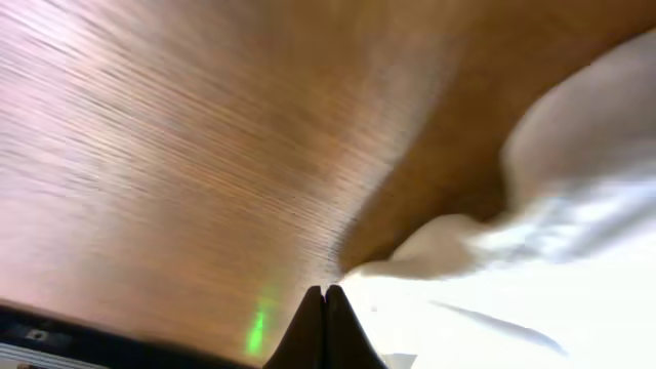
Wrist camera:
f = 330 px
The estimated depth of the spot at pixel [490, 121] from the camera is 7 cm.
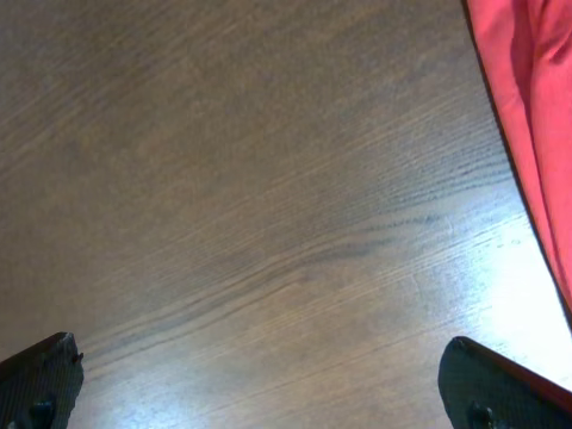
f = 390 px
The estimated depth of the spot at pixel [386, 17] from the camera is 23 cm.
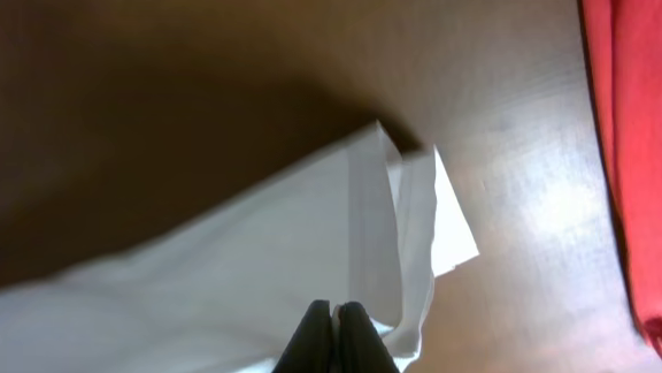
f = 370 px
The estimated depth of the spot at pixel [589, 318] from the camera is 32 cm.
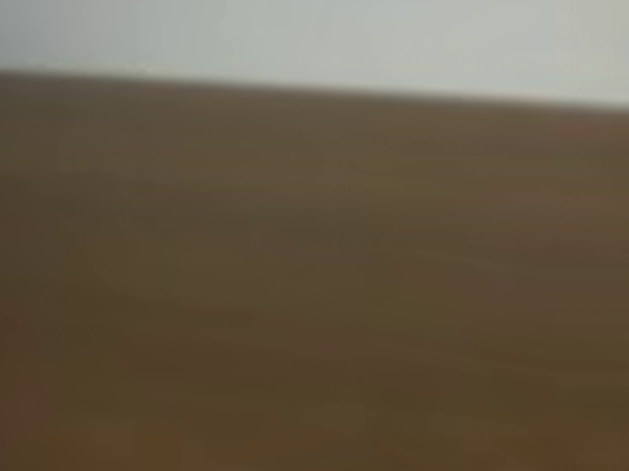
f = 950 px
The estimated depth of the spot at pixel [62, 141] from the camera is 65 cm.
